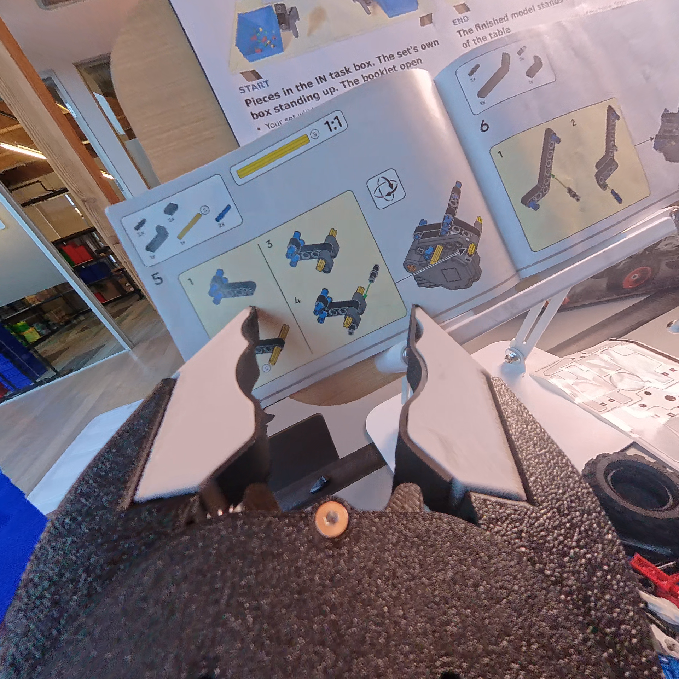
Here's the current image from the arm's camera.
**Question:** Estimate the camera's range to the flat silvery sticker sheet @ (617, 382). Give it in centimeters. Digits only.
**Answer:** 27.0

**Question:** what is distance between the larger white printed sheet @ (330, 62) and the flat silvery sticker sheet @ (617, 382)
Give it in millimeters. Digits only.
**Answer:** 349

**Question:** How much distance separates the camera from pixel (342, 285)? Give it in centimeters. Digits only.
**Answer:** 14.6

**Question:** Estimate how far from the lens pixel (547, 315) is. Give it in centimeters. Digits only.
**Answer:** 26.2

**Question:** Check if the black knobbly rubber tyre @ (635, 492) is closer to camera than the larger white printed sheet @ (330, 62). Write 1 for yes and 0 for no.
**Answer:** 0

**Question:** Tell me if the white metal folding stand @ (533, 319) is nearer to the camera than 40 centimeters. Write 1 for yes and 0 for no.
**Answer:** 1

